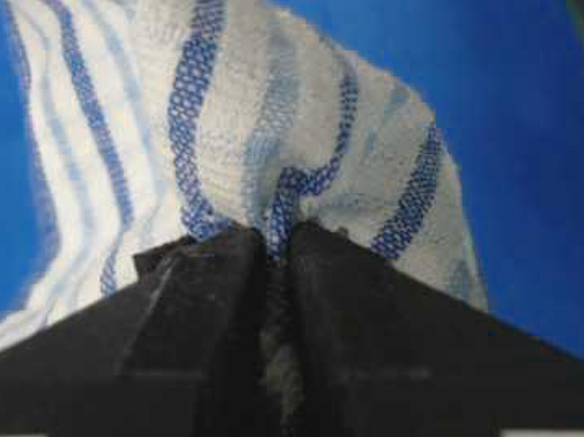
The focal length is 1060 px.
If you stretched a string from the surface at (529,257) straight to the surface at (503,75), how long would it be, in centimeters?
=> 8.0 centimeters
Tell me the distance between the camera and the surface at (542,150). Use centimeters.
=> 43.3 centimeters
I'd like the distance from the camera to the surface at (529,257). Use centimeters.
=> 41.7 centimeters
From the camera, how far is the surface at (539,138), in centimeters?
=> 43.5 centimeters
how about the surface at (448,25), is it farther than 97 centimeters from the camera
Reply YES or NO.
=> NO
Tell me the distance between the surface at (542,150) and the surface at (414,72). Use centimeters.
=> 6.2 centimeters
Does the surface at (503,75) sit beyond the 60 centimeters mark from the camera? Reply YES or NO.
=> NO
